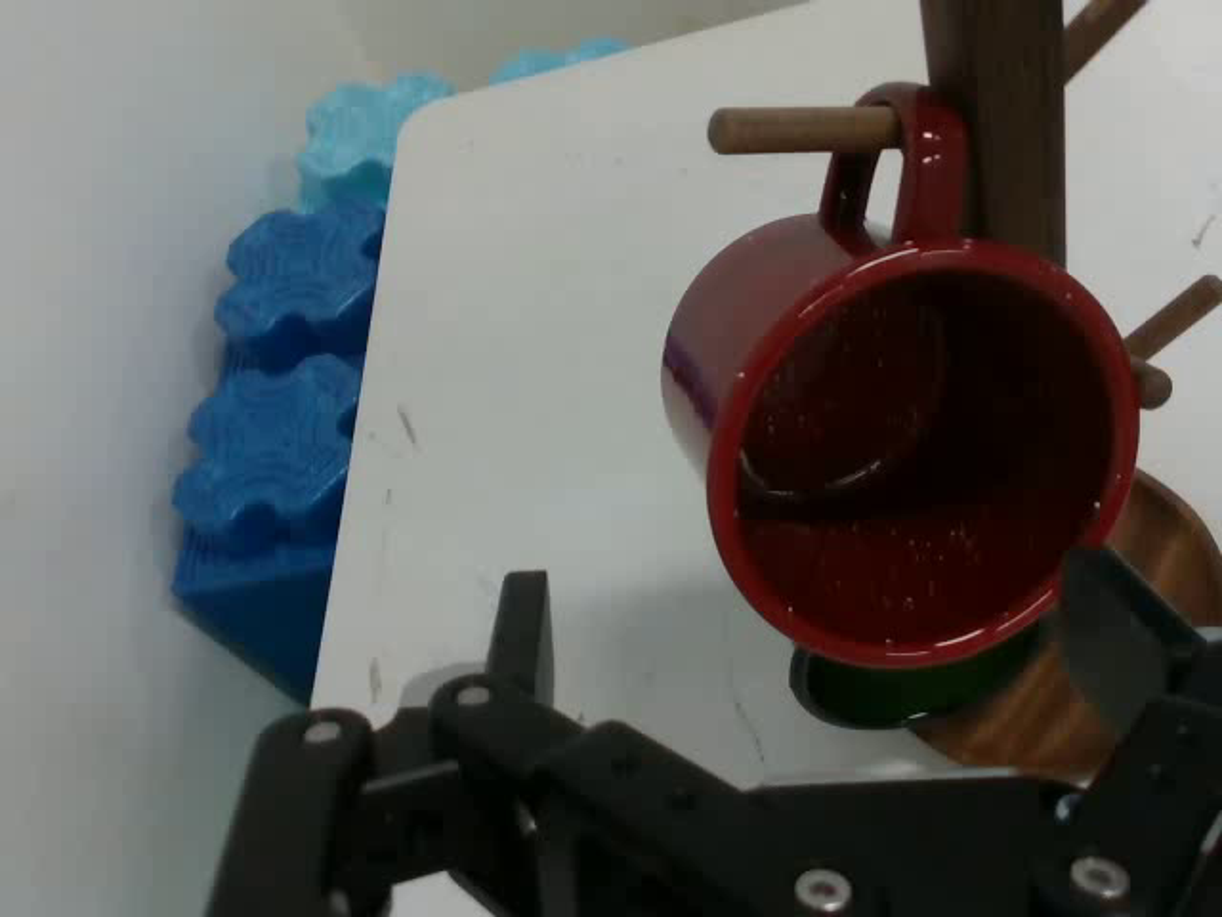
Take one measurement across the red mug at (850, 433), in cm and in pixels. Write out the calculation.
Actual size ≈ 9.6 cm
Edges: (714, 537), (1064, 272)
Apparent size = √((1064 − 714)² + (537 − 272)²) = 439 px
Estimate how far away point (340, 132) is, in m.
0.89
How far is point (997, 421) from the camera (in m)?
0.31
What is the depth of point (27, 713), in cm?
58.8
